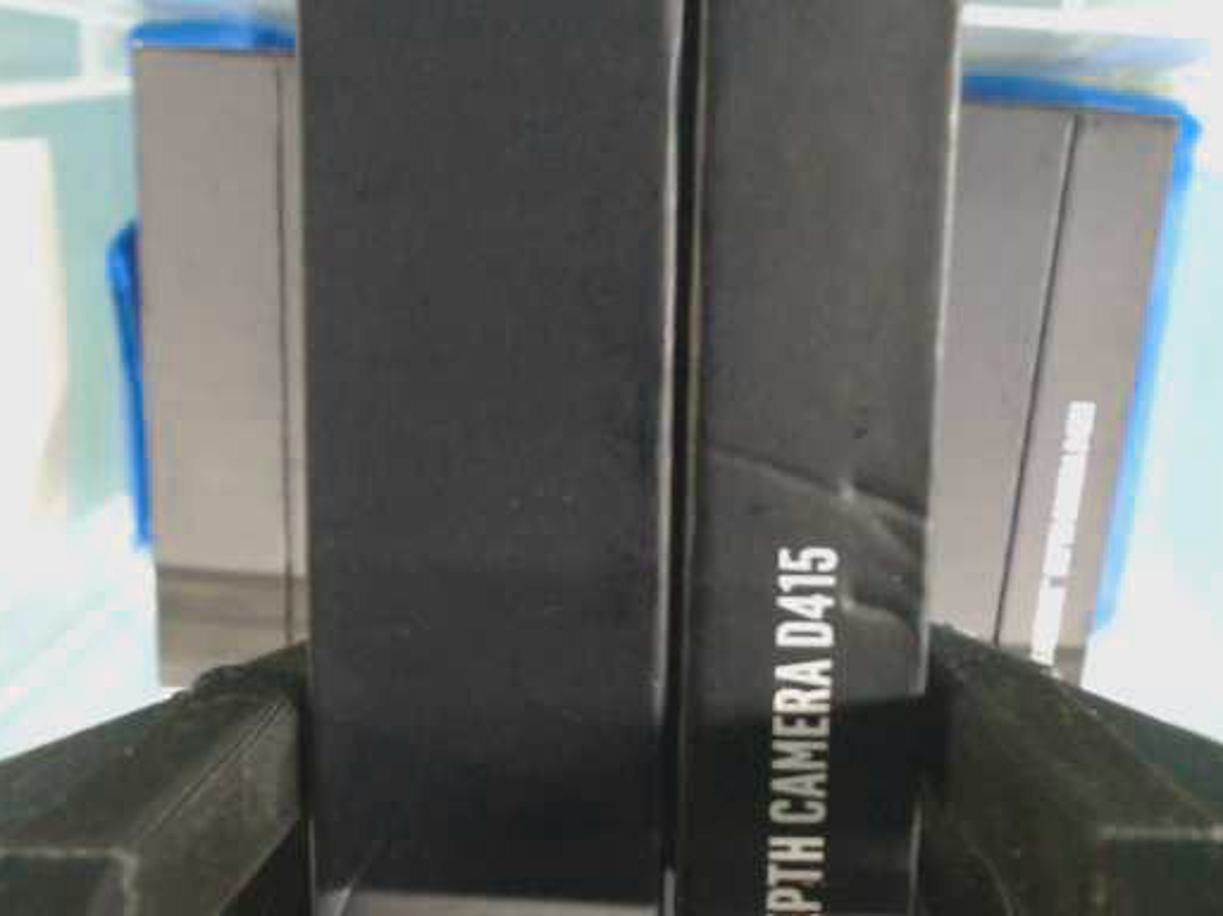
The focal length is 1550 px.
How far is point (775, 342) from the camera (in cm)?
10.6
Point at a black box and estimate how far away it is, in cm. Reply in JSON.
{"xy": [487, 141], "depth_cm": 10.1}
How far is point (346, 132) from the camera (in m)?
0.101
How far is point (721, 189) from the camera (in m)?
0.102
